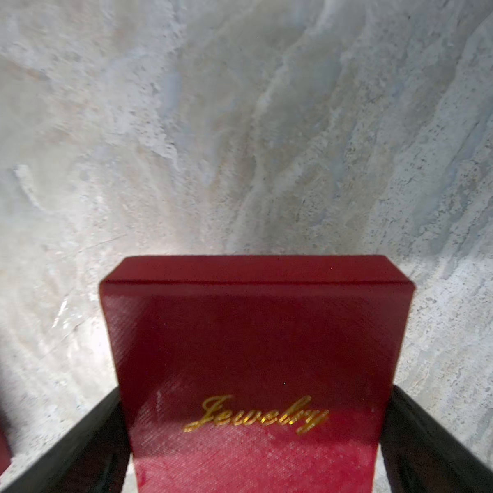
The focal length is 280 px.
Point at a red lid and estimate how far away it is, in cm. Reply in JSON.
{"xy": [254, 341], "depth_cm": 7.0}
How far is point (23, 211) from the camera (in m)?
0.15
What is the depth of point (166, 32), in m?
0.13
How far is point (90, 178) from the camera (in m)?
0.14
